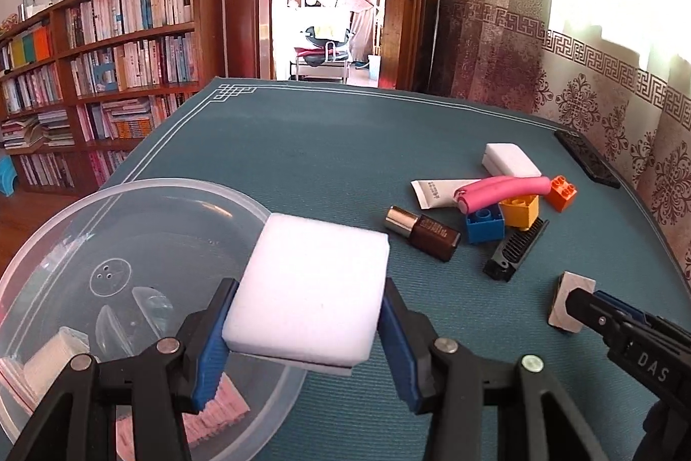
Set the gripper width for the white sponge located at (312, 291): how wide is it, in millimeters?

48

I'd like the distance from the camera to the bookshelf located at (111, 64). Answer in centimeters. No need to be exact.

110

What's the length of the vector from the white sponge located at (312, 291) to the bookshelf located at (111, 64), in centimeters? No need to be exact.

150

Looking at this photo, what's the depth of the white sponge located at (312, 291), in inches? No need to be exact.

4

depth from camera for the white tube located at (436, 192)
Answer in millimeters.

263

